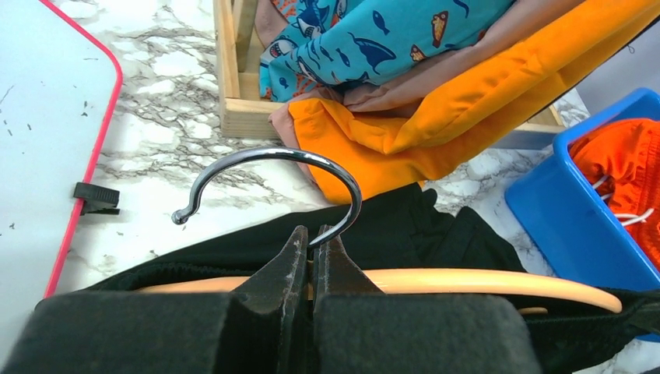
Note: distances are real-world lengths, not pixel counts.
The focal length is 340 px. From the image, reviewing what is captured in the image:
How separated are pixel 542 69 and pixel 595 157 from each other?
495 millimetres

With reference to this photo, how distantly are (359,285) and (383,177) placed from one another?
28.8cm

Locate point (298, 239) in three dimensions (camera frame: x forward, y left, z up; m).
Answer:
(0.123, 0.013, -0.018)

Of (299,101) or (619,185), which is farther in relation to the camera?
(619,185)

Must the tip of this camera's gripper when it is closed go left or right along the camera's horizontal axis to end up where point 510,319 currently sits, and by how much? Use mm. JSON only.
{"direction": "right", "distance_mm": 25}

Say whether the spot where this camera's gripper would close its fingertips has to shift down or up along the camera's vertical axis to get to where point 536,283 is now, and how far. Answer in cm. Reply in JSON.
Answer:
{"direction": "down", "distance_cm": 2.6}

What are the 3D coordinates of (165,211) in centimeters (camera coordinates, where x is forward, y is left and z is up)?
(33.5, 16.8, -2.1)

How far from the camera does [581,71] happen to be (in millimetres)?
211

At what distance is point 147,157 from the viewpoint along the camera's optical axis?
35.0 centimetres

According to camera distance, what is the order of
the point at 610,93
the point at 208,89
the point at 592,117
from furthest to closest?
the point at 610,93 → the point at 592,117 → the point at 208,89

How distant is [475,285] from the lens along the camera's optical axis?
0.152 metres

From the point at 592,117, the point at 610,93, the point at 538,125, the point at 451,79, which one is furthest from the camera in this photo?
the point at 610,93

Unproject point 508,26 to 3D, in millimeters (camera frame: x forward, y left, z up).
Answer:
(195, -102, 95)

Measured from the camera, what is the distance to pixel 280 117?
360 millimetres

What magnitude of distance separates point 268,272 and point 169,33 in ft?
1.461

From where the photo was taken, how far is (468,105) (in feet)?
0.748

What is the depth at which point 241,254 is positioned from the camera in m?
0.326

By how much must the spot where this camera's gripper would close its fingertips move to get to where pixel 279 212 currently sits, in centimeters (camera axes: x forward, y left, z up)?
(23.1, 5.4, -0.6)

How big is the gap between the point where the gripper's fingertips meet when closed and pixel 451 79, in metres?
0.156

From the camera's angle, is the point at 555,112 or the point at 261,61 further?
the point at 555,112

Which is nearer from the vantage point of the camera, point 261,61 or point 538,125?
point 261,61

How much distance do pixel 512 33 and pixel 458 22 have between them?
0.032 m

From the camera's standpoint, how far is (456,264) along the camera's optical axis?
41.8 cm

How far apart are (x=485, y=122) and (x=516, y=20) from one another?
0.094m

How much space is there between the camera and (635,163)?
1.811ft

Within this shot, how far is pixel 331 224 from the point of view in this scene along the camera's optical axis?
382 millimetres

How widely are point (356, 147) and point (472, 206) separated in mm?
229
